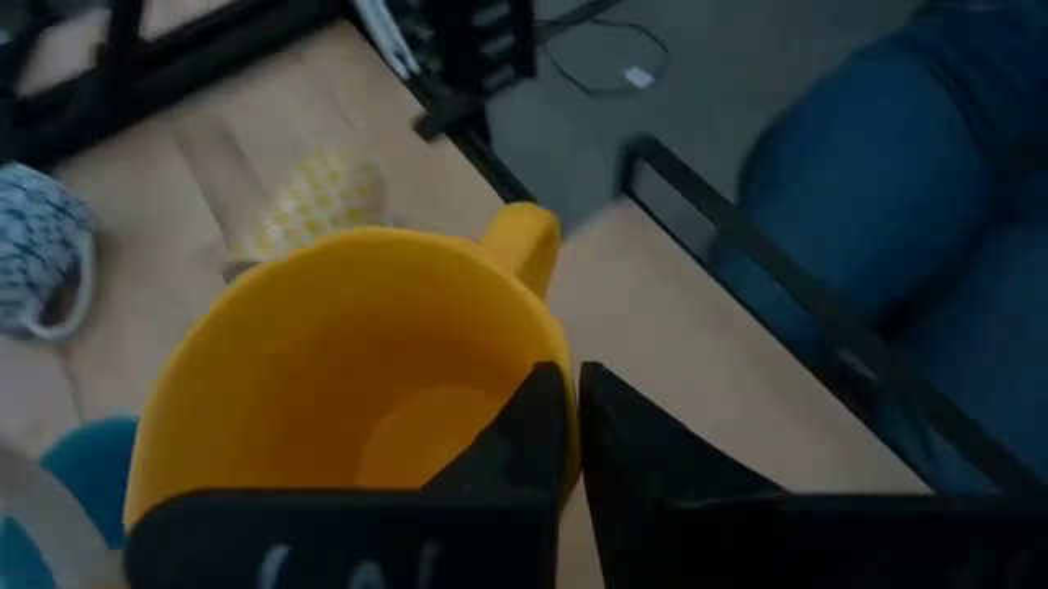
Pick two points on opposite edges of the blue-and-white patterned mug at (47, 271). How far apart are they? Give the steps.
Actual size ≈ 12.1 cm
Edges: (47, 177), (47, 339)
Apparent size = 339 − 177 = 162 px
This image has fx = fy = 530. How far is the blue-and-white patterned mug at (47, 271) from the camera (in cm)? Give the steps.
Distance = focal length × actual size / apparent size = 530 × 12.1 / 162 = 39.6 cm
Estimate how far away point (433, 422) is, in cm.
16.0
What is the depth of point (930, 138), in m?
0.469
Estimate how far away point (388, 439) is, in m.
0.160
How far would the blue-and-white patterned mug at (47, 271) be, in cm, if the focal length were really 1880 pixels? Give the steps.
Distance = focal length × actual size / apparent size = 1880 × 12.1 / 162 = 140.4 cm
